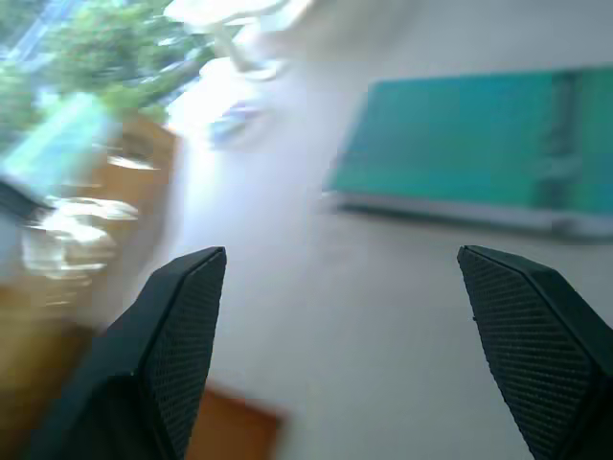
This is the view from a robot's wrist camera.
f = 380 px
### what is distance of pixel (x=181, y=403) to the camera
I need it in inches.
2.7

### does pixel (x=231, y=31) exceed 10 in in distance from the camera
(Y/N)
Y.

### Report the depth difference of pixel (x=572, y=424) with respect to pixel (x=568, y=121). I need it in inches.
-10.4

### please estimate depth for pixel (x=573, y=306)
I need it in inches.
2.6

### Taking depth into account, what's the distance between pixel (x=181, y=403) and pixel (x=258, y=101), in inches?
21.5

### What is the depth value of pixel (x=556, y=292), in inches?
2.8

